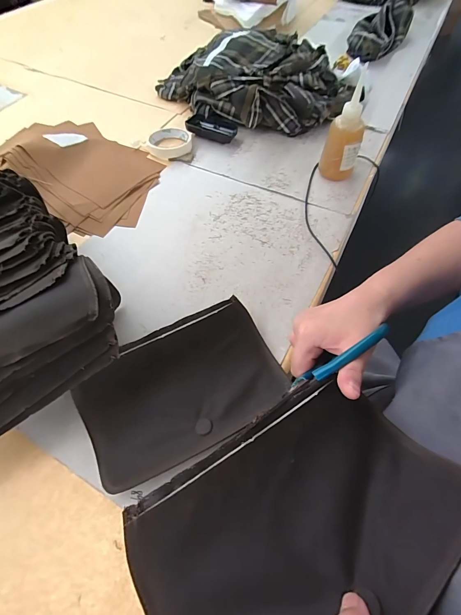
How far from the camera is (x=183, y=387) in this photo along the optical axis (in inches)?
14.17

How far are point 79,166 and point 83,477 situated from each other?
0.497m

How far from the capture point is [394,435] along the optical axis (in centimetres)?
26.2

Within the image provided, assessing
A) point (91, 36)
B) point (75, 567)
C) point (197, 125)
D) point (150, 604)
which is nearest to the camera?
point (150, 604)

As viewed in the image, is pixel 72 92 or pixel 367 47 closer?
pixel 72 92

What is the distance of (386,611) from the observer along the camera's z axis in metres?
0.182

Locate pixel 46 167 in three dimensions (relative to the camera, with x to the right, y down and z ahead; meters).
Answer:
(-0.316, -0.239, 0.531)

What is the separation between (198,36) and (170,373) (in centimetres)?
108.2

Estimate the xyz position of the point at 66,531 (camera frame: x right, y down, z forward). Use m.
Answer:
(-0.159, 0.217, 0.300)

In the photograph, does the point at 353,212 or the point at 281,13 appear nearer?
the point at 353,212

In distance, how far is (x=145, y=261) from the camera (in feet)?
1.591

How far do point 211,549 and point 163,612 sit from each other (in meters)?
0.042

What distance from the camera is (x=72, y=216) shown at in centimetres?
51.8

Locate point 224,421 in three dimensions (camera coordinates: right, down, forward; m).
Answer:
(-0.006, 0.126, 0.343)

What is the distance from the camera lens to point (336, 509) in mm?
224

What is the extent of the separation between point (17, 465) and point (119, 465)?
4.50 inches

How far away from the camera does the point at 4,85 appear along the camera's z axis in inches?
29.93

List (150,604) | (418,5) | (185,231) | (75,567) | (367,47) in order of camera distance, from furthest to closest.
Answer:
(418,5) → (367,47) → (185,231) → (75,567) → (150,604)

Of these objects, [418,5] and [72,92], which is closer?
[72,92]

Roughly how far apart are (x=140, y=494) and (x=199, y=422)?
9.0 cm

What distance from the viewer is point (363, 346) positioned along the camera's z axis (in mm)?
269

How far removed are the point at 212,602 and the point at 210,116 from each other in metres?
0.767

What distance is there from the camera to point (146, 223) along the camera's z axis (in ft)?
1.715
